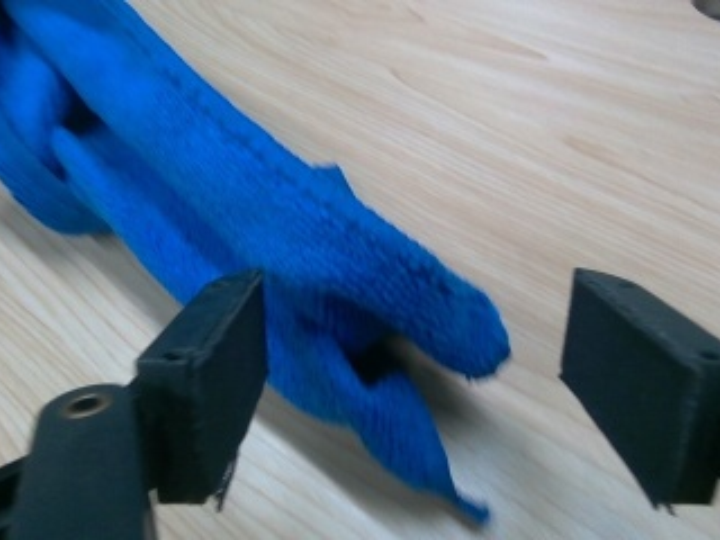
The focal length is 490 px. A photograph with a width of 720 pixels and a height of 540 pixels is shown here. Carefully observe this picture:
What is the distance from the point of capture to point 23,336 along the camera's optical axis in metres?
0.161

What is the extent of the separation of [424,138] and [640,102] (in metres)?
0.097

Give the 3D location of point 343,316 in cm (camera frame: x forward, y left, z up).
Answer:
(12.2, 0.4, -1.1)

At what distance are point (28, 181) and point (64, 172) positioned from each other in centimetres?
1.2

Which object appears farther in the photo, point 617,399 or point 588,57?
point 588,57

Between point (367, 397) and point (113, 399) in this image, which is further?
point (367, 397)

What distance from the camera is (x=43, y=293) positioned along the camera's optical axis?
171 millimetres

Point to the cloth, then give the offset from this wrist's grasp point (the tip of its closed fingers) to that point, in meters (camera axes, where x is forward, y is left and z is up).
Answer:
(271,237), offset (0.015, 0.035, 0.015)

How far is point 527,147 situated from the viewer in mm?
197

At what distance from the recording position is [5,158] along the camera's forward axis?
16.2 centimetres

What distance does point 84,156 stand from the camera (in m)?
0.160

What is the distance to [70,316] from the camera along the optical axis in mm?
164

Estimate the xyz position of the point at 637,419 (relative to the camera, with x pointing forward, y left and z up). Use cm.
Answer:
(7.5, -4.4, -2.4)

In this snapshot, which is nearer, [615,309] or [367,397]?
[615,309]

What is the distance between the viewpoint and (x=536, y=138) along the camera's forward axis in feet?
0.656

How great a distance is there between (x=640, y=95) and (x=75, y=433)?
0.791 ft

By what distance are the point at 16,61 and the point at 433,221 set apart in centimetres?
15.4

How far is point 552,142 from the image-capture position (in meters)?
0.198
